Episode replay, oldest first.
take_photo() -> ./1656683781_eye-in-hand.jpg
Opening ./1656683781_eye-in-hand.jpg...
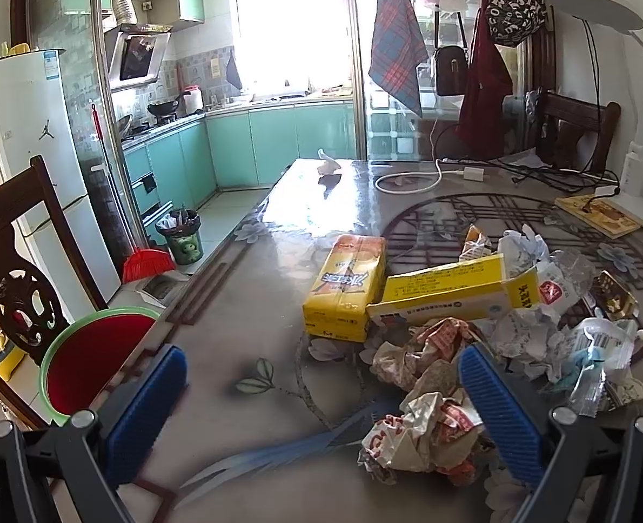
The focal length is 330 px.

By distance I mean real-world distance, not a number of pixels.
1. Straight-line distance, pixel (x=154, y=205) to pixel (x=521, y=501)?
Approximately 237.9cm.
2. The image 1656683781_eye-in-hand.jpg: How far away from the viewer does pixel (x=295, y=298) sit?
Approximately 35.8cm.
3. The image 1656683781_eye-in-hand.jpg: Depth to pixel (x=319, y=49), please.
Approximately 259.4cm.
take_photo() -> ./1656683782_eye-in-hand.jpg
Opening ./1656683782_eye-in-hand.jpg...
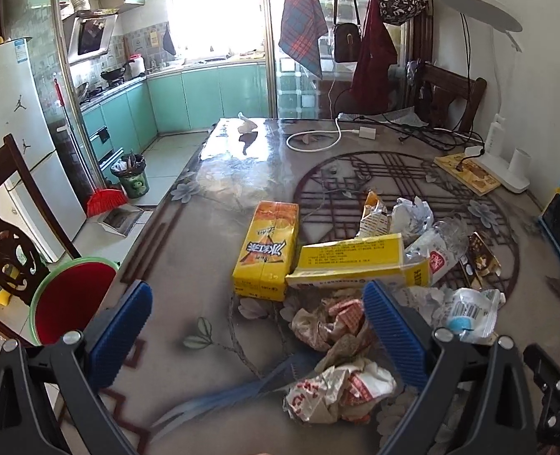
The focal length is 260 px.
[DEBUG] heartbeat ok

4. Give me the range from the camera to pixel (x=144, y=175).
Approximately 172.6cm.
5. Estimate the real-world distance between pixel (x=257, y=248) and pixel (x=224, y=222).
Approximately 11.2cm.
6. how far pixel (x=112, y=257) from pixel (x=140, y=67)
Approximately 223.9cm.
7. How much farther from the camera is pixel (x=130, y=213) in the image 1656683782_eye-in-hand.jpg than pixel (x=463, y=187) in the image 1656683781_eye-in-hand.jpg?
97.7cm.
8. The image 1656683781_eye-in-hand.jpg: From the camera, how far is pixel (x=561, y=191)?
Approximately 56.0cm.
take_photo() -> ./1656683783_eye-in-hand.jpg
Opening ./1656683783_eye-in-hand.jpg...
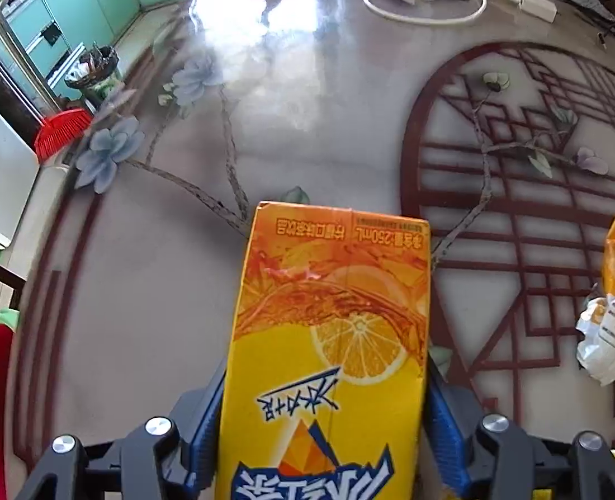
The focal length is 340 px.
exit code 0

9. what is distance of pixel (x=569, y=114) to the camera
Approximately 19.3cm.
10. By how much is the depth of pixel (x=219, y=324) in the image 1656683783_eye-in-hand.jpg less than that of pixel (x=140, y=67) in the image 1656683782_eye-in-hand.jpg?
201.6cm.
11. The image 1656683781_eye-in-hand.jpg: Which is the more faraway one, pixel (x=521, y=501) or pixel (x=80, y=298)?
Pixel (x=80, y=298).
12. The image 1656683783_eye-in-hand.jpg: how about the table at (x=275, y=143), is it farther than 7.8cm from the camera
Yes.
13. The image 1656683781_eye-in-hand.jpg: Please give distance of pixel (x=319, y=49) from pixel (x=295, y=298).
Approximately 297.7cm.
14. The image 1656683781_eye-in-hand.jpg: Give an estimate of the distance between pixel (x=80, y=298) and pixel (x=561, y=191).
Approximately 201.0cm.
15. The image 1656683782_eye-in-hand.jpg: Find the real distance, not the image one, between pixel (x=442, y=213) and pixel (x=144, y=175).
Approximately 191.1cm.
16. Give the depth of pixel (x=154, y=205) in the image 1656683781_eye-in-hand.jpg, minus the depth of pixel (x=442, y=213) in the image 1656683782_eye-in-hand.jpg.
169.1cm.
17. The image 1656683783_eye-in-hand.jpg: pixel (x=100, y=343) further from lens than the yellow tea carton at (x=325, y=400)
Yes.
